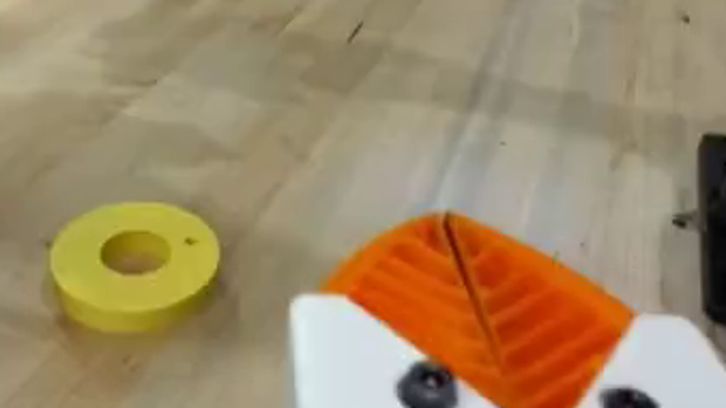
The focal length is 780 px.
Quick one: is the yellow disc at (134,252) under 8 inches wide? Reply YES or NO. YES
